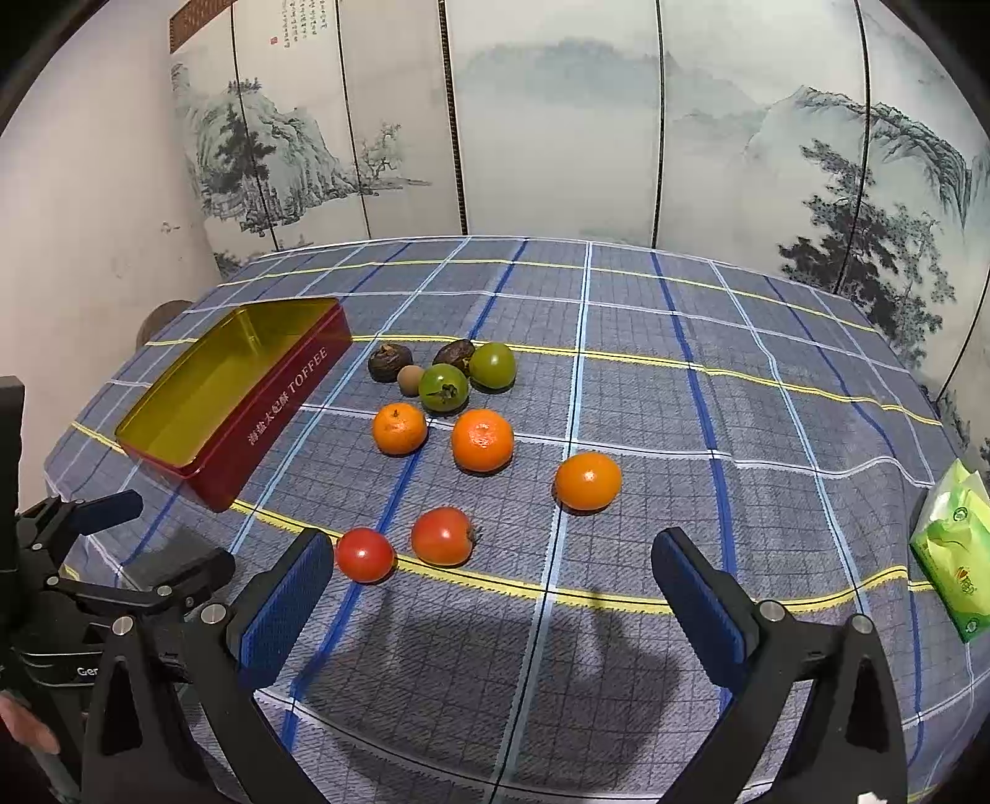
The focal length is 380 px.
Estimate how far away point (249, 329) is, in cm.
40.0
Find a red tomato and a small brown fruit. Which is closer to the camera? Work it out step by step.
Red tomato: at (365, 556), depth ≈ 18.1 cm
Small brown fruit: at (387, 361), depth ≈ 31.1 cm
Compare the depths: 18.1 < 31.1
Closer: red tomato
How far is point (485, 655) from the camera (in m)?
0.162
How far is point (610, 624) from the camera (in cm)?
16.8
